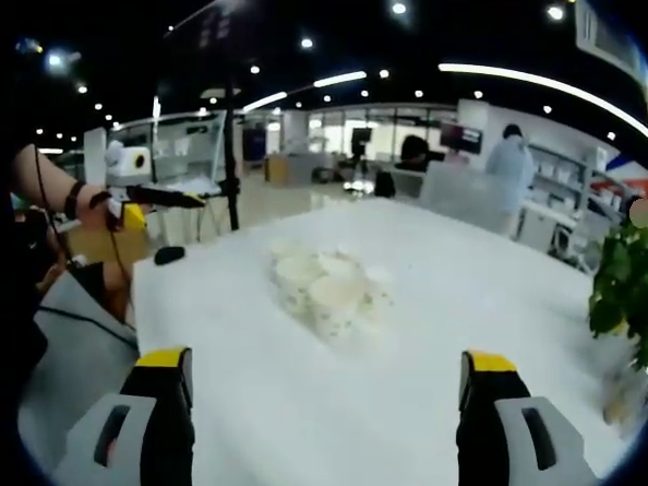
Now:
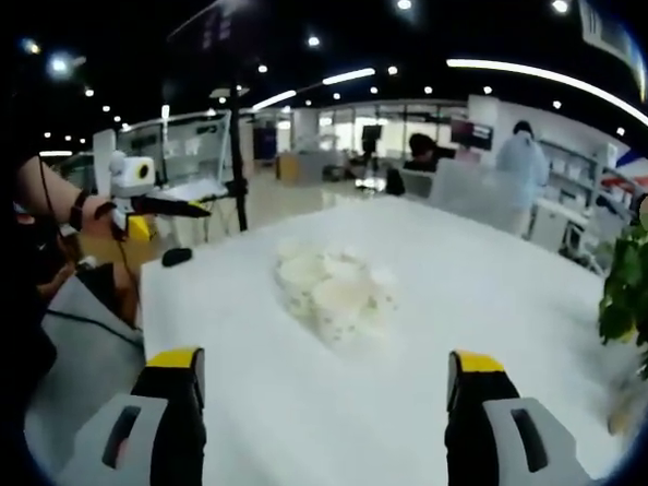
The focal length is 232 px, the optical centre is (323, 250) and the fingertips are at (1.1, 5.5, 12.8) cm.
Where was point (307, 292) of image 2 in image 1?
[303, 289]
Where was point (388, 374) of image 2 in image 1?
[386, 369]
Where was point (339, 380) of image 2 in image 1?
[337, 376]
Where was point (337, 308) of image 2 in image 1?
[334, 304]
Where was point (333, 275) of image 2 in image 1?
[329, 272]
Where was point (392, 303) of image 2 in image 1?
[388, 299]
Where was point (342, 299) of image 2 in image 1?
[338, 295]
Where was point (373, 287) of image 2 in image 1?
[369, 284]
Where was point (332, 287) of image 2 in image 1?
[328, 284]
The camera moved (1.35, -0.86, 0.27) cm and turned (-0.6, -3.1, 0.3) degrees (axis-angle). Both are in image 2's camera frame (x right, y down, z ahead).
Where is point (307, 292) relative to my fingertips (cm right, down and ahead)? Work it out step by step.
In image 1: (303, 289)
Lens distortion: small
With the camera's turn undone = (303, 289) rotated by (0.6, 3.1, -0.3) degrees = (316, 286)
Disparity in x = 316 - 307 = 9 px, too small to triangulate
Depth by eye ≈ 36.2 cm
Right of the camera ≈ -2.7 cm
Down from the camera ≈ 6.5 cm
From the fingertips = (right, down, depth) - fingertips = (-2.7, 6.5, 36.2) - (1.1, 5.5, 12.8) = (-3.8, 1.0, 23.4) cm
If I closed now, would that point be between the fingertips? no
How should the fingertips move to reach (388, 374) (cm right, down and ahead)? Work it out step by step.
In image 1: (386, 369)
Lens distortion: too large to triangulate
Depth by eye ≈ 28.0 cm
Right of the camera ≈ 9.0 cm
Down from the camera ≈ 17.1 cm
From the fingertips = (right, down, depth) - fingertips = (9.0, 17.1, 28.0) - (1.1, 5.5, 12.8) = (7.9, 11.6, 15.2) cm
If I closed now, would that point be between the fingertips? no
